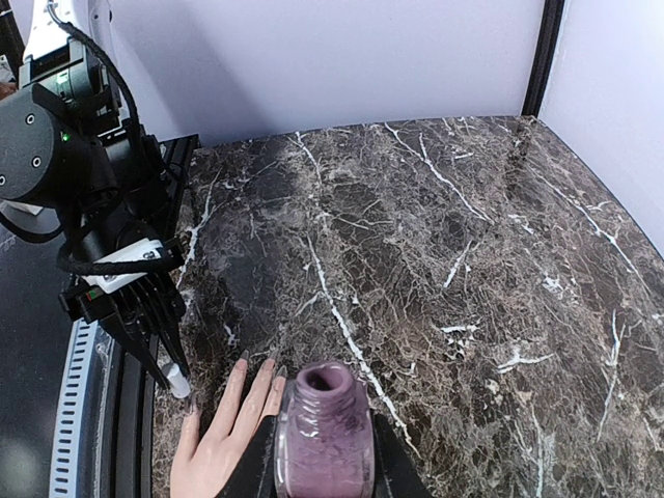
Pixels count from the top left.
What's the depth of the surface at (162, 431) in this frame, in cm? 28.5 centimetres from the camera.
I want to know how far the surface at (600, 137) is from the camera. (Unit: cm) Its depth is about 50.2 centimetres.
Is the camera closer to the surface at (502, 137) than to the surface at (193, 35)? Answer yes or no. No
What's the length of the vector from the surface at (227, 106) to the surface at (193, 35), in cm? Somewhere around 15.1 centimetres.
